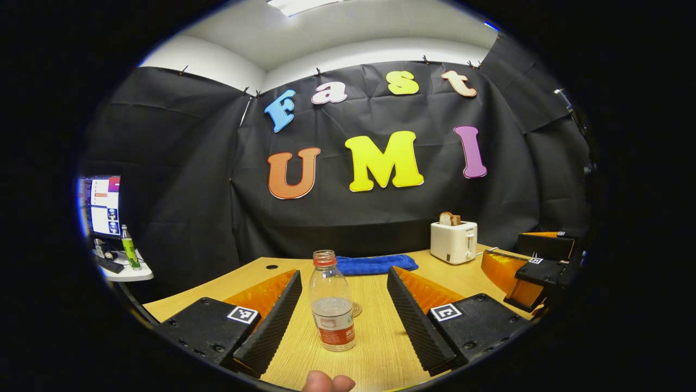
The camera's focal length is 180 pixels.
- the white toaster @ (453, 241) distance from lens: 479 millimeters.
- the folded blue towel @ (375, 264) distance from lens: 545 millimeters.
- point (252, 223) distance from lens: 819 millimeters.
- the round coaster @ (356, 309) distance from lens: 311 millimeters.
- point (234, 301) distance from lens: 77 millimeters.
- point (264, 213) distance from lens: 801 millimeters.
